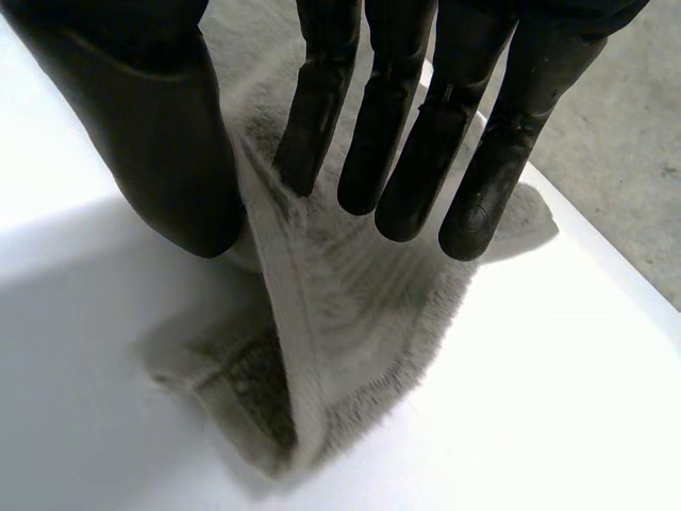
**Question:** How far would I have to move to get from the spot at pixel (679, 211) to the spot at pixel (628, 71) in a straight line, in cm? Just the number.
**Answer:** 18.8

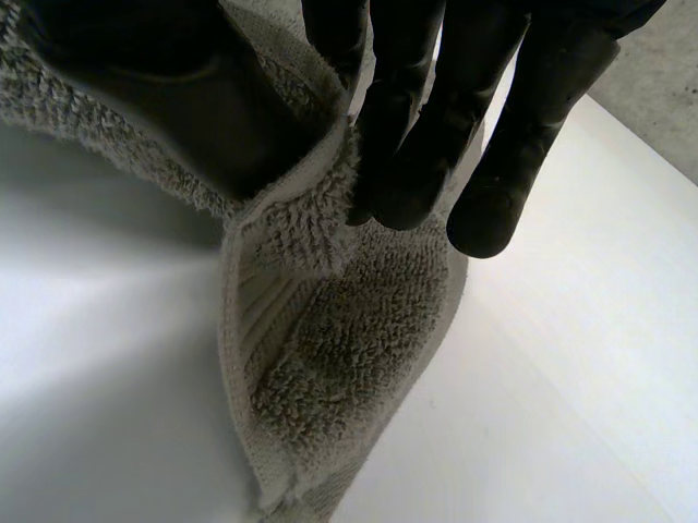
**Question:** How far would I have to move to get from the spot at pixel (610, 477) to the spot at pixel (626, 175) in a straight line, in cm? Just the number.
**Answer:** 40.8

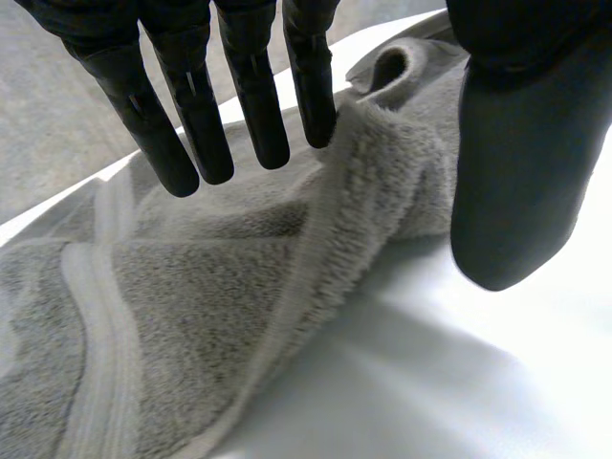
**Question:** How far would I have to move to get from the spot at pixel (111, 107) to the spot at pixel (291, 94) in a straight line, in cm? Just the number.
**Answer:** 31.7

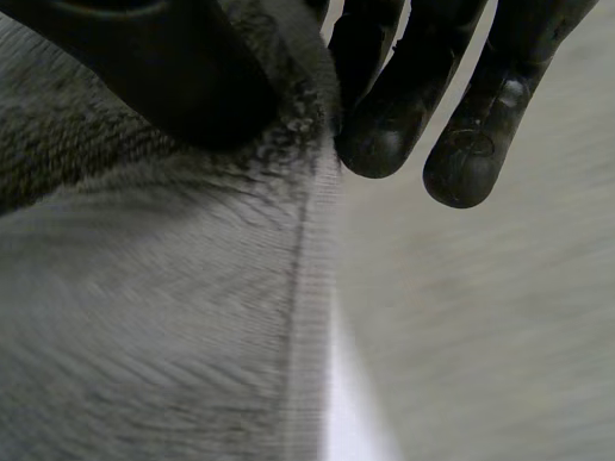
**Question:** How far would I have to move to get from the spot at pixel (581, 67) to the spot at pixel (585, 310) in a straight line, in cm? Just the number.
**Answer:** 26.8

